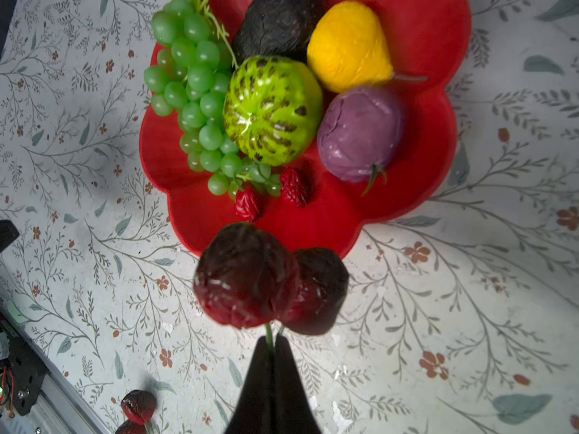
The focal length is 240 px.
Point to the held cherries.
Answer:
(266, 277)

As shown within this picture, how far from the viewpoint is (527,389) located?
170 mm

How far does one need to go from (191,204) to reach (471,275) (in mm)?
223

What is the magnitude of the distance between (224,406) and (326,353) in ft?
0.375

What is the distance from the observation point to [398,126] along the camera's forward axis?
0.479ft

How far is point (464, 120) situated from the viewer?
0.612ft

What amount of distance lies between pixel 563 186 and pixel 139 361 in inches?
15.68

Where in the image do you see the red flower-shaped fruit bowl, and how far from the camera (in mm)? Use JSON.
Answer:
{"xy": [428, 37], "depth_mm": 162}

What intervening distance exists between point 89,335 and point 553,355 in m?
0.440

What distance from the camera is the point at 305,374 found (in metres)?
0.212

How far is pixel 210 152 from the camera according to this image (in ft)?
0.645

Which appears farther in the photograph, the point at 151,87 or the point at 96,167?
the point at 96,167

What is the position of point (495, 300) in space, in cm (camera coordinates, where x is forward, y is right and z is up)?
(17.7, 14.0, -5.3)

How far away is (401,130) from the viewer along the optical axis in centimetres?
14.8

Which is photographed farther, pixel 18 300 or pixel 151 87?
pixel 18 300

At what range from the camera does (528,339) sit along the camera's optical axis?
6.72 inches

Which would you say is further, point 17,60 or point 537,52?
point 17,60

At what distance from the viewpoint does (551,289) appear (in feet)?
0.553

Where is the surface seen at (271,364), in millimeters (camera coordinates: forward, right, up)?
(78, -6, -44)
